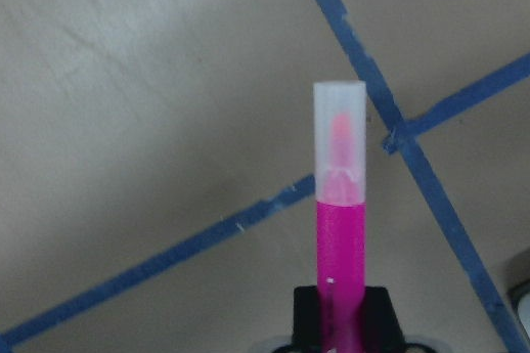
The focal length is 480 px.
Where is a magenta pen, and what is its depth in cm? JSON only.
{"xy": [340, 100], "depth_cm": 14.2}
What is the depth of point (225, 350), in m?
0.268
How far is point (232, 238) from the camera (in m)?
0.251
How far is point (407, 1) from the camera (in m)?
0.221
